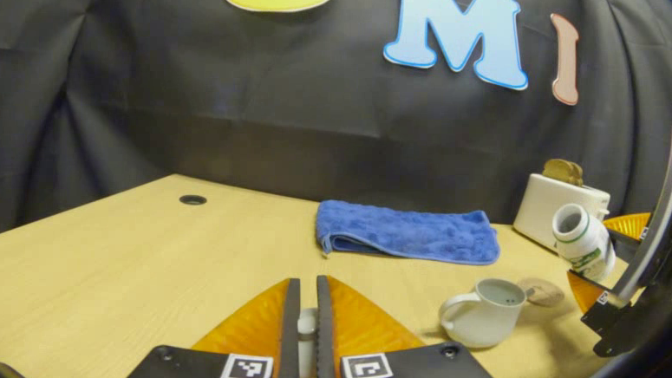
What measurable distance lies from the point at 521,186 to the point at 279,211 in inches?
25.38

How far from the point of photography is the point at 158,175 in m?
0.650

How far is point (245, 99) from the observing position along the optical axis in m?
0.578

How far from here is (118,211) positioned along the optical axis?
1.220 feet

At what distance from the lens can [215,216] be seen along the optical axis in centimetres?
47.6

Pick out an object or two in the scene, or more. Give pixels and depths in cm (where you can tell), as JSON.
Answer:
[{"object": "teapot lid", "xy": [307, 343], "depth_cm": 9.1}, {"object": "round coaster", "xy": [541, 291]}, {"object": "bottle", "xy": [582, 241]}, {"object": "white toaster", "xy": [553, 201]}, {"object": "folded blue towel", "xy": [407, 232], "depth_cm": 48.1}, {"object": "white teapot", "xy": [485, 315], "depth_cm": 21.4}]

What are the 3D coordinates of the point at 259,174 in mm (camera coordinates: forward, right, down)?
(657, -187, -38)

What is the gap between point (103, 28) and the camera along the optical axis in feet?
1.348

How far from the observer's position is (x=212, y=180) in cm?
66.8

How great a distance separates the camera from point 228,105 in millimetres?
577

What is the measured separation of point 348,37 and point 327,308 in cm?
63.5

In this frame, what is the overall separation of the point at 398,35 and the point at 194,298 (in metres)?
0.694

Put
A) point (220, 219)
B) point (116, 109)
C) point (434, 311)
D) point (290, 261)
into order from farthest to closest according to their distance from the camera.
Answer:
point (116, 109)
point (220, 219)
point (290, 261)
point (434, 311)

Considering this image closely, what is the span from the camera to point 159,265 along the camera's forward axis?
281 mm

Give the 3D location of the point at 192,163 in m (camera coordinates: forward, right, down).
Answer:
(0.643, -0.374, -0.069)

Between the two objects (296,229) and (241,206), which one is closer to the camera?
(296,229)

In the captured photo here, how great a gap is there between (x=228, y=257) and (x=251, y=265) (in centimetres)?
3.7

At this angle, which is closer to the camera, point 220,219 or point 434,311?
point 434,311
